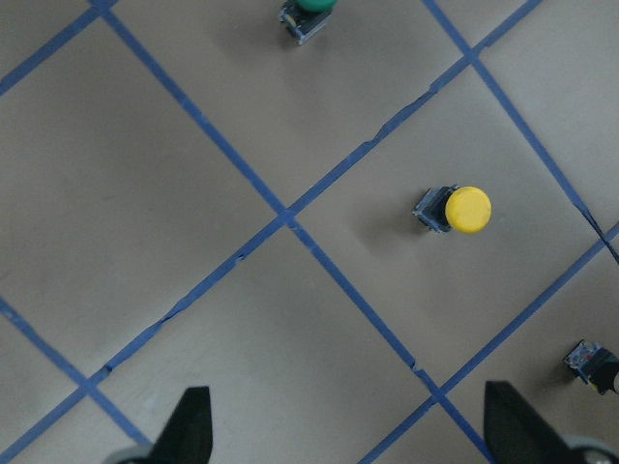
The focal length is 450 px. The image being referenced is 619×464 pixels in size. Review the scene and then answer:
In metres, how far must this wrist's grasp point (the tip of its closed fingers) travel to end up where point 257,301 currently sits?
0.27

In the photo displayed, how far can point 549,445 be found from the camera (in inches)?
4.31

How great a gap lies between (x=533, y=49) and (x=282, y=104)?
0.844 feet

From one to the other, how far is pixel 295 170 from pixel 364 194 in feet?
0.23

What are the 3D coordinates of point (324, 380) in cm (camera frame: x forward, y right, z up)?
(44.0, 1.3, -14.5)

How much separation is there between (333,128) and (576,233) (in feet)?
0.92

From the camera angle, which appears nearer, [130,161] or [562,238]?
[130,161]

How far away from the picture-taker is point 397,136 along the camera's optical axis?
1.416 feet

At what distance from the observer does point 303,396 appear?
1.436 ft

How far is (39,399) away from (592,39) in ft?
2.08

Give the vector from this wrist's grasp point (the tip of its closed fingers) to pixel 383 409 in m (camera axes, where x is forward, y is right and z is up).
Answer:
(0.292, 0.061, -0.121)

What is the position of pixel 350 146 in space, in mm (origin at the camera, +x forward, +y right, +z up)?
(426, 37, 81)

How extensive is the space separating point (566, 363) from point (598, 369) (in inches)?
1.52

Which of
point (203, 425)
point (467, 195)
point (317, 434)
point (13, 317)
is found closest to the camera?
point (203, 425)

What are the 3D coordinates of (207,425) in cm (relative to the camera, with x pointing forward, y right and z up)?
(14.0, -3.2, -6.0)

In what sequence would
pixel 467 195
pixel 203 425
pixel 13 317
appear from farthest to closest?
pixel 13 317, pixel 467 195, pixel 203 425

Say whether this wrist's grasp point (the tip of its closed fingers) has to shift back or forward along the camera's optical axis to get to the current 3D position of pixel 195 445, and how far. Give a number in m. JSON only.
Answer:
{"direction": "back", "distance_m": 0.033}

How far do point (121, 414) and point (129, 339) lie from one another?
7.0cm

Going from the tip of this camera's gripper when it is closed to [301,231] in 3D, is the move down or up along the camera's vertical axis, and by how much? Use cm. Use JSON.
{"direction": "up", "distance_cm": 5.8}

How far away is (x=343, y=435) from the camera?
17.61 inches

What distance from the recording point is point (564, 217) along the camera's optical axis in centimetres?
46.5

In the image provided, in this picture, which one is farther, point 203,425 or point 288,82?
point 288,82

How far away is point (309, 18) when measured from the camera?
14.57 inches

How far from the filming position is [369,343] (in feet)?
1.46

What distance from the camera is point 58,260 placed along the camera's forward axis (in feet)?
1.29

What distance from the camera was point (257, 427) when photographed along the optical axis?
0.43 m

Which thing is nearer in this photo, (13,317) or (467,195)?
(467,195)
